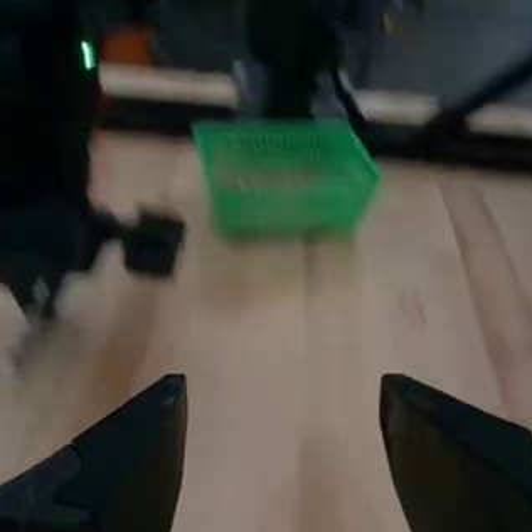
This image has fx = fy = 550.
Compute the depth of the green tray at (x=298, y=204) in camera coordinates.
46.5 centimetres
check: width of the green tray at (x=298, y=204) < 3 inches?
No
